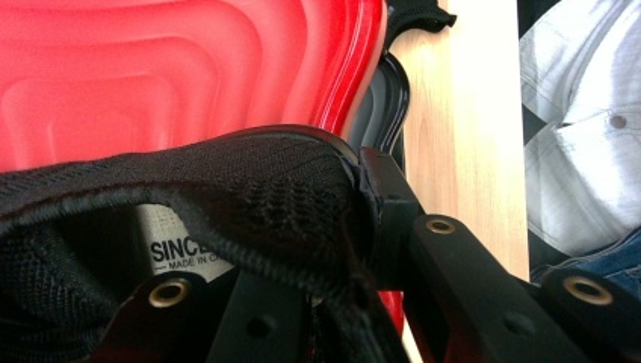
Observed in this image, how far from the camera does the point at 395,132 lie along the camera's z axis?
373 millimetres

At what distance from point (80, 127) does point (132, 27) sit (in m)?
0.057

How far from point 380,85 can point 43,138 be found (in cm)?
31.2

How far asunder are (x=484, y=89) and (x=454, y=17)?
101mm

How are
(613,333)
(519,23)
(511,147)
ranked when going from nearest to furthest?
(613,333) < (511,147) < (519,23)

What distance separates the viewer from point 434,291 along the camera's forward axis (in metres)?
0.063

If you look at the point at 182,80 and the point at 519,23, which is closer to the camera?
the point at 182,80

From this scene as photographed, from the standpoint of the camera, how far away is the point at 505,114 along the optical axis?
426mm

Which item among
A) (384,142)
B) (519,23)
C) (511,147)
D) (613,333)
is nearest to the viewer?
(613,333)

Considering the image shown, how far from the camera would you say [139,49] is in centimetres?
16.7

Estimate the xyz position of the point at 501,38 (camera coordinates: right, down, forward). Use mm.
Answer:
(237, -186, 423)

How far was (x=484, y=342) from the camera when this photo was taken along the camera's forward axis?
4.8 cm

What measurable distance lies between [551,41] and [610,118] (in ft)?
0.458

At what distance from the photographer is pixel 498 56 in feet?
1.395

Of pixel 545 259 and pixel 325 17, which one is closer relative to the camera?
pixel 325 17

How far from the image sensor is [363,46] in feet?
0.569

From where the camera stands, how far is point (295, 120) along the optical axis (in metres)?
0.183

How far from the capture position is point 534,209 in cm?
47.8

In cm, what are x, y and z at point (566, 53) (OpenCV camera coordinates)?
(34.0, -17.5, 44.6)

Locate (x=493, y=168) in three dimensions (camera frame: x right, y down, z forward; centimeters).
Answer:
(23.3, -1.6, 43.5)

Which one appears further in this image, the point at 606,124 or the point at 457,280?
the point at 606,124

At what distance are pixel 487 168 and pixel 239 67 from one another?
0.377 meters

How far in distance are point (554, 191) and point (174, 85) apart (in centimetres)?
51.1
